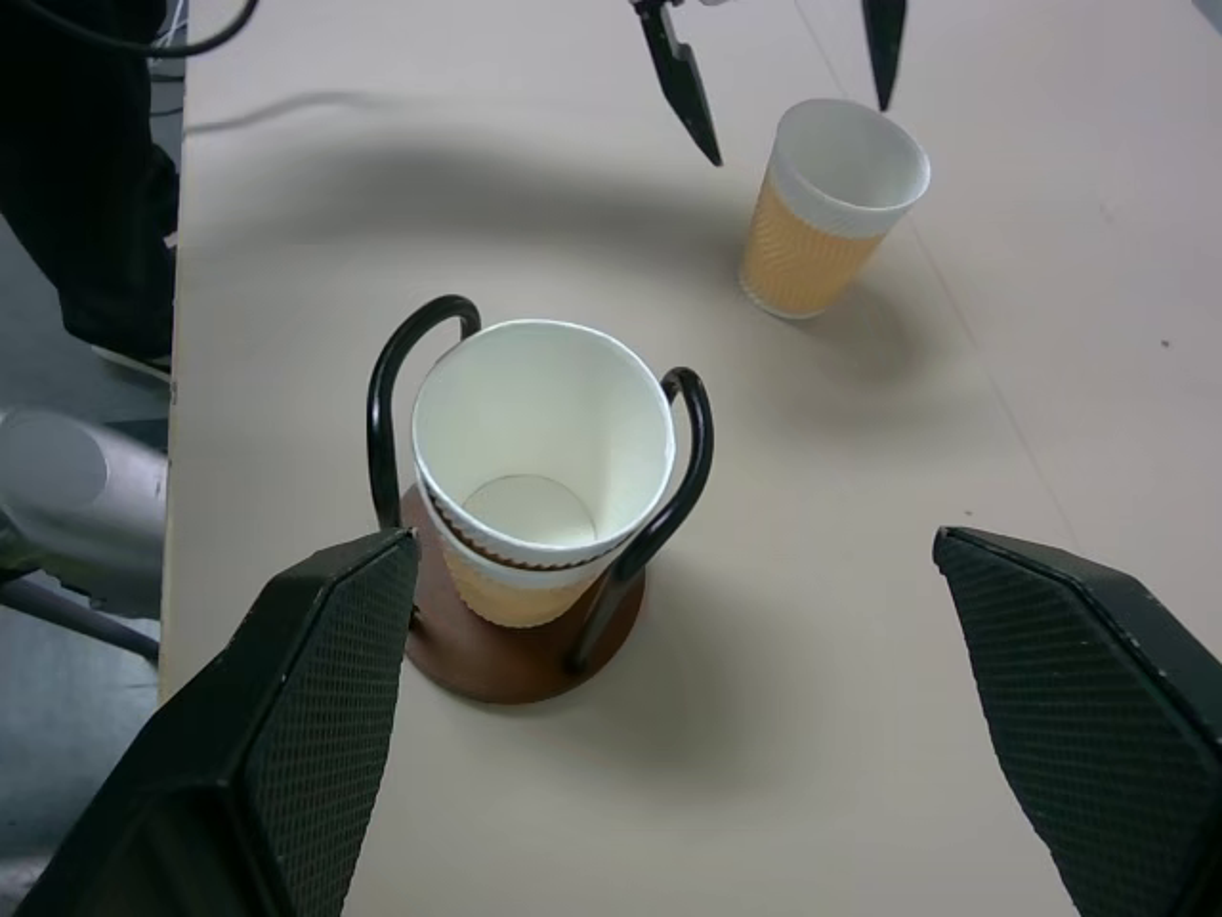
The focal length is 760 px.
The paper cup at pixel (846, 170) — how wide is it in reality? (Unit: mm) No need to be exact. 59 millimetres
What is the depth value of the paper cup at pixel (846, 170)? (Unit: mm) No need to be exact. 357 millimetres
